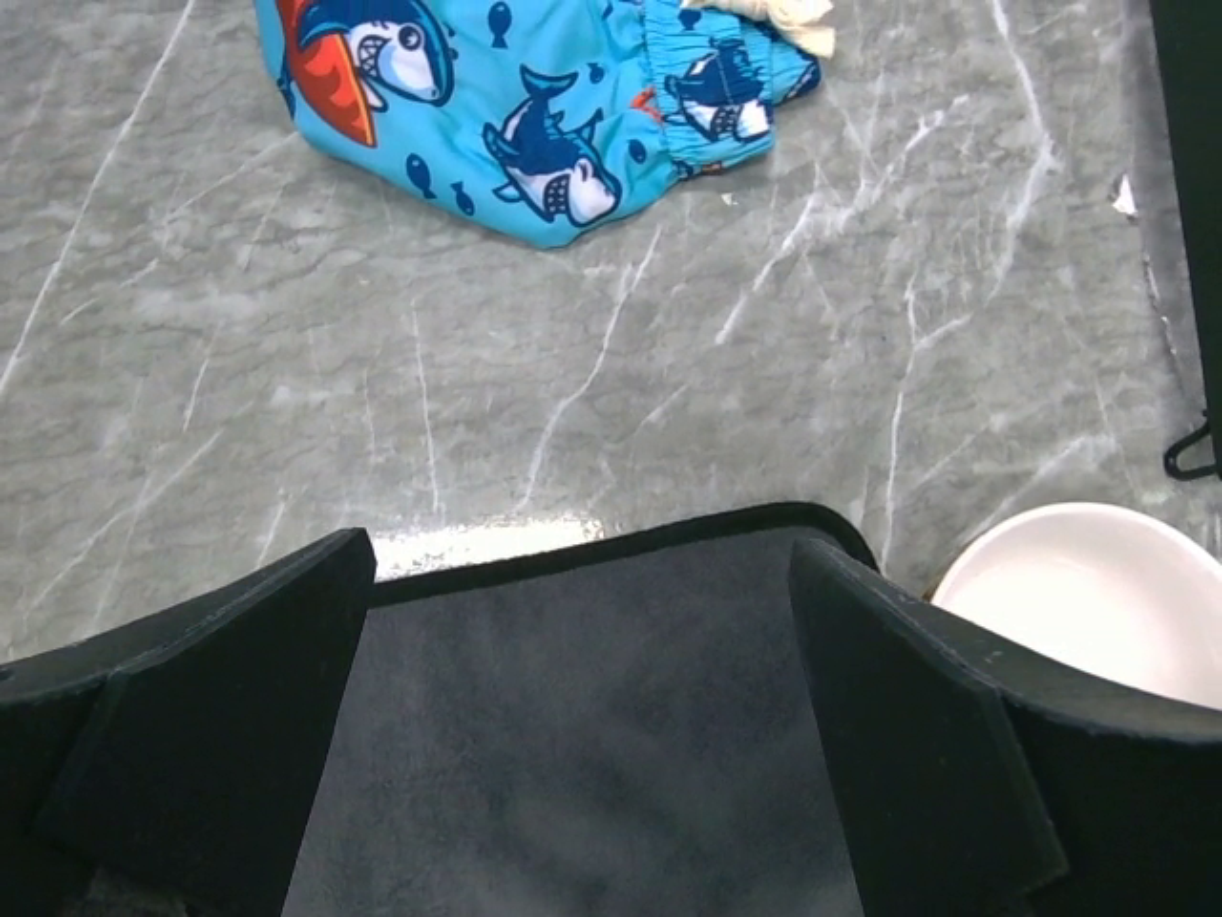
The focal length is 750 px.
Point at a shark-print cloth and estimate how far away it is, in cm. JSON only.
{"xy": [541, 119], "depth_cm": 30.5}
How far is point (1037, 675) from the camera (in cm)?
8.2
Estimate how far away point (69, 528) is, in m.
0.29
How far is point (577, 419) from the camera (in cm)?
30.1
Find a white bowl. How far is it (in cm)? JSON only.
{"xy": [1093, 583], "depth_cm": 26.0}
